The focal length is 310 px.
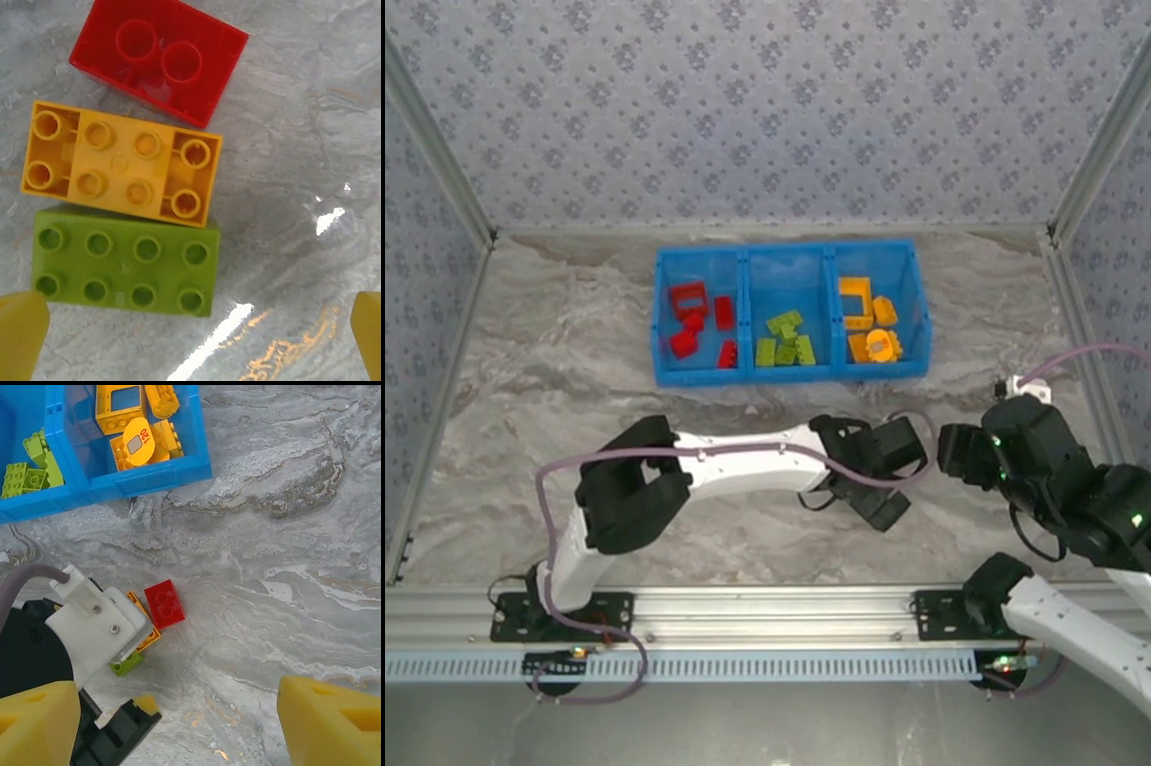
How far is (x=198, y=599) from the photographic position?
35.0 centimetres

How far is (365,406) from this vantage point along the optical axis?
385 mm

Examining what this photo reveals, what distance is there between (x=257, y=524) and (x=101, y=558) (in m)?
0.195

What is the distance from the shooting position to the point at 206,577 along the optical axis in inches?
14.00

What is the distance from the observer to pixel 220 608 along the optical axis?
13.50 inches

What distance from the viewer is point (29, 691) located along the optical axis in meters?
0.080

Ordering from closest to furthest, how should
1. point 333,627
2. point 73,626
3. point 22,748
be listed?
1. point 22,748
2. point 73,626
3. point 333,627

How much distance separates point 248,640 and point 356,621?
109mm

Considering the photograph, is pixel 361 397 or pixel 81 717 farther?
pixel 361 397

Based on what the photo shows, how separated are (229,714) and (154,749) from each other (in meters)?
0.084

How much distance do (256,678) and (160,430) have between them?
30.9 cm

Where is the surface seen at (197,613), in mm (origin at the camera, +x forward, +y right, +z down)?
(346, 8, 42)

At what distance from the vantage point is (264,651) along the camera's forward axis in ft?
1.060

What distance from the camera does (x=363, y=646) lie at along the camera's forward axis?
31.0cm

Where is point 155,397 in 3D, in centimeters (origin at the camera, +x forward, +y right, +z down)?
(40.1, -4.6, -23.3)

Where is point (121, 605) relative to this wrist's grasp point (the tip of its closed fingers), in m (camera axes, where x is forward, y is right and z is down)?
(0.115, -0.043, -0.015)

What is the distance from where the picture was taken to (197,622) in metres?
0.343

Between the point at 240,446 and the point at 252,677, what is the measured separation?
0.922 ft

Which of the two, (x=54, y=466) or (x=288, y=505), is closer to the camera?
(x=288, y=505)

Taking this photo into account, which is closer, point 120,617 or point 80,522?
point 120,617

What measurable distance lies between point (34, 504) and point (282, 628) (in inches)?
12.57

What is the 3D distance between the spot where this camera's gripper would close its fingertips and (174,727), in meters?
0.253

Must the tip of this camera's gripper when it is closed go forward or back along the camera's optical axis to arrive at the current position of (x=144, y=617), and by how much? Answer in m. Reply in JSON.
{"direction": "forward", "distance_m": 0.117}

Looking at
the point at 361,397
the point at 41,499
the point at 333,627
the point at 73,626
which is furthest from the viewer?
the point at 361,397

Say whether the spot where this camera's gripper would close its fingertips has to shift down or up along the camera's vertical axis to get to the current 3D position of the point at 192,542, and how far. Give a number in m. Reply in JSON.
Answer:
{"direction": "up", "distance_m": 0.075}

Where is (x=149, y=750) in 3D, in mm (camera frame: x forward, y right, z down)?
(313, -42, 179)

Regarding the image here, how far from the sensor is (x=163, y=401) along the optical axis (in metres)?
0.400
